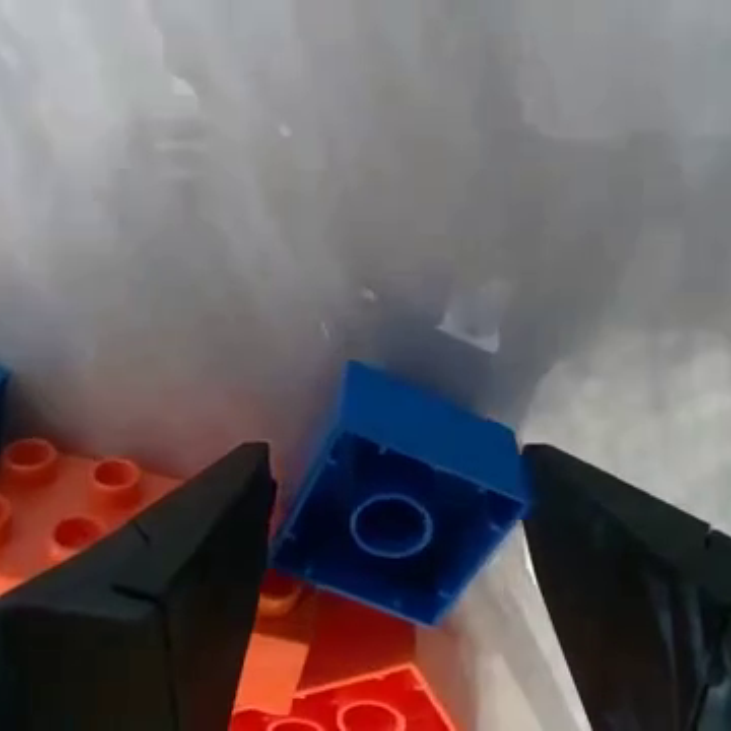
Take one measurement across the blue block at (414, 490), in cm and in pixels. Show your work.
Real span ≈ 3.3 cm
Opposite edges: (368, 603), (451, 403)
Span in the image = √((451 - 368)² + (603 - 403)²) = 217 px
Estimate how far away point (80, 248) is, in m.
0.111
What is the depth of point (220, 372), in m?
0.120
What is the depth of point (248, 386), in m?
0.121
